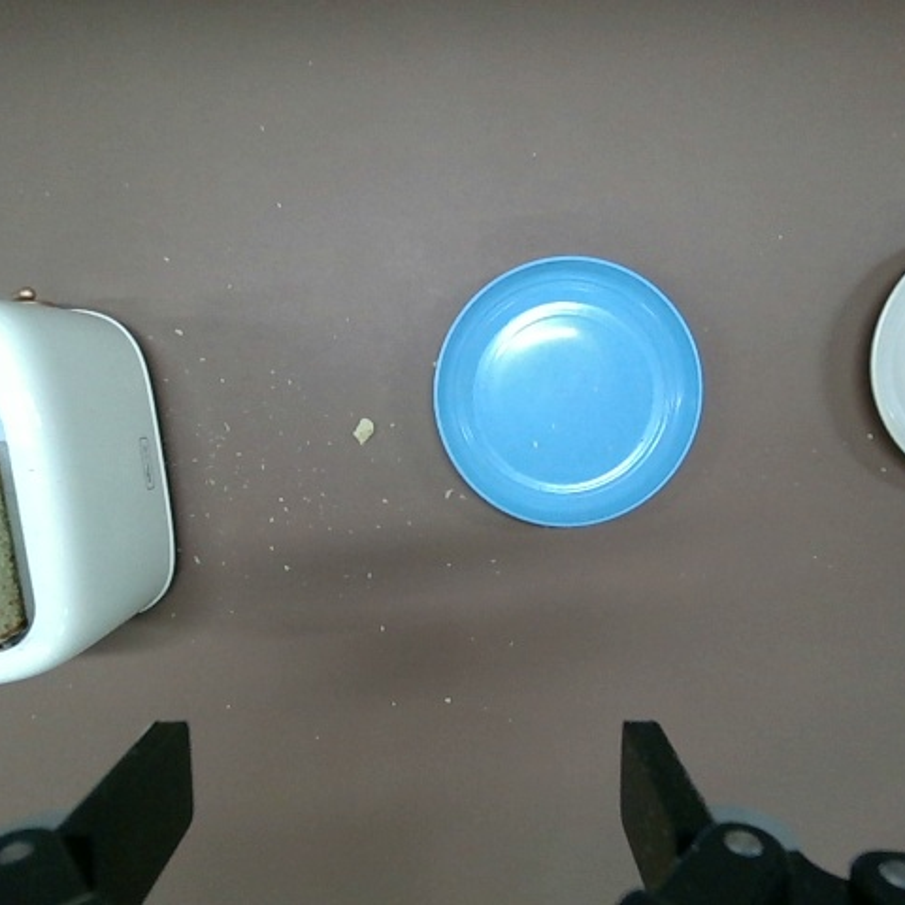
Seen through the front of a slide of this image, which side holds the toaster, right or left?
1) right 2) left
2
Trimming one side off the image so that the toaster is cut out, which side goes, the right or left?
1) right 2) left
2
